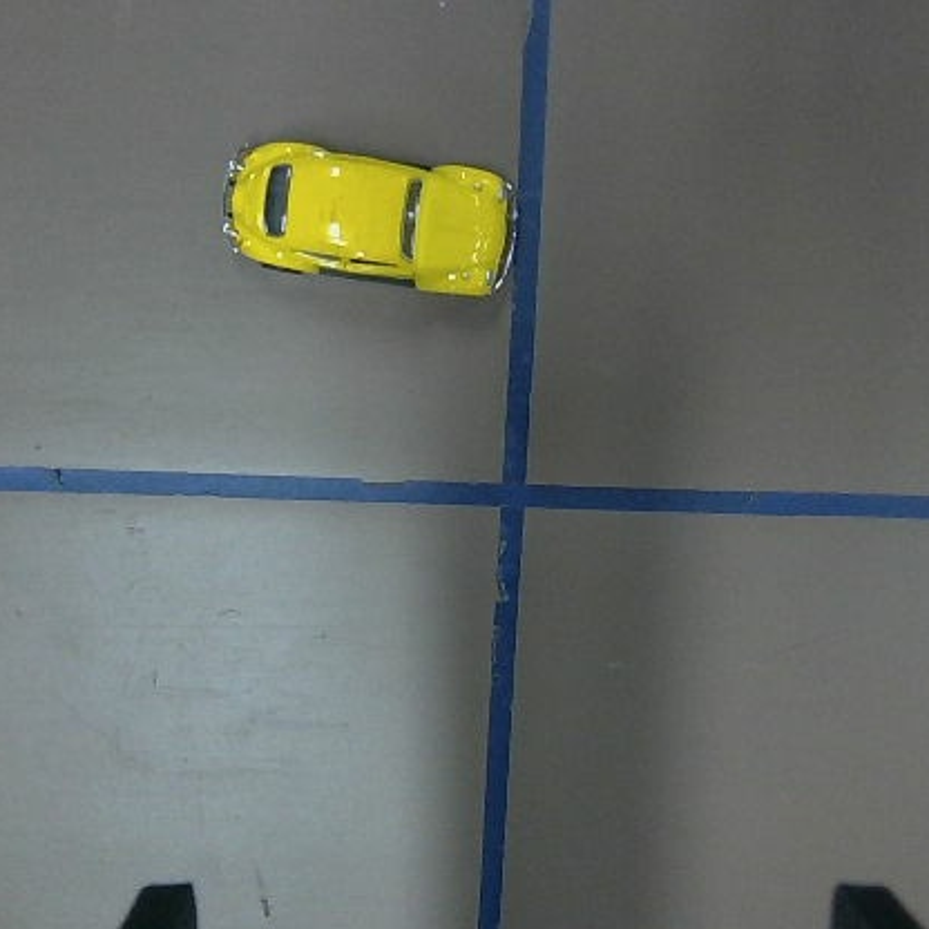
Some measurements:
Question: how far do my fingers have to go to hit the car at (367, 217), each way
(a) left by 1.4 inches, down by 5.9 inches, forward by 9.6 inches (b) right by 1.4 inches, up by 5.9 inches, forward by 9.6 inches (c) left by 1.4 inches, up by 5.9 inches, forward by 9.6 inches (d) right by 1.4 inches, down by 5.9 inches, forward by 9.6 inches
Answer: c

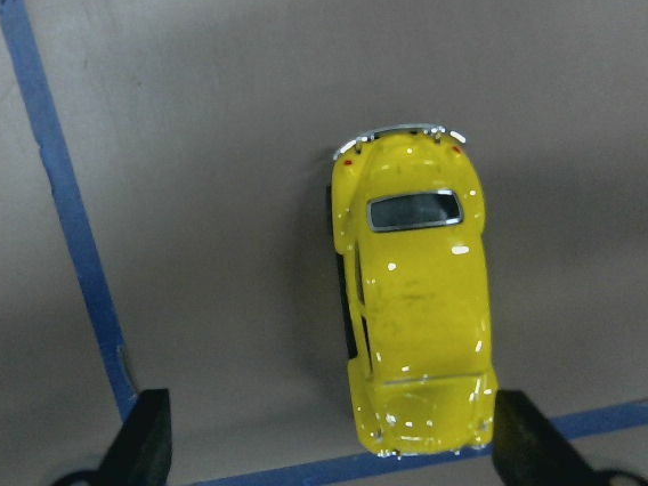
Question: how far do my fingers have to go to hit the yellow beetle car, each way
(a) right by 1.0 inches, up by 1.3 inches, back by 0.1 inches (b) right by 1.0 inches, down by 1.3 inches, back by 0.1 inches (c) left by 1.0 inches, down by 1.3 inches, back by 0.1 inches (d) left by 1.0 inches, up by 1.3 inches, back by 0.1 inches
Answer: a

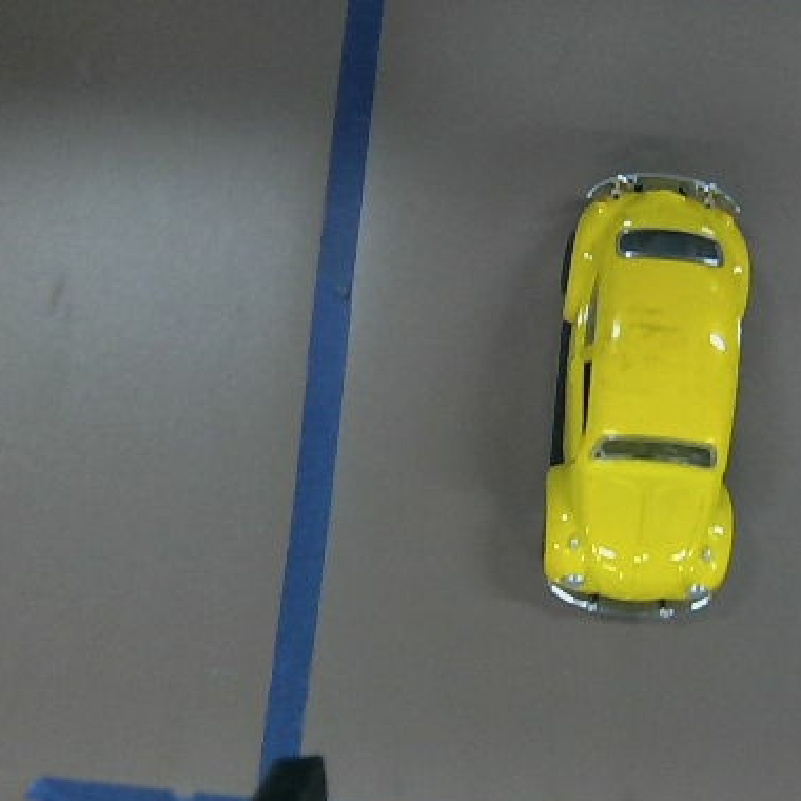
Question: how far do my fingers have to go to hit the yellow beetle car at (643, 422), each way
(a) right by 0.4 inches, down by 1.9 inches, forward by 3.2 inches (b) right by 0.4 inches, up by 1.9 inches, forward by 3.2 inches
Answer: b

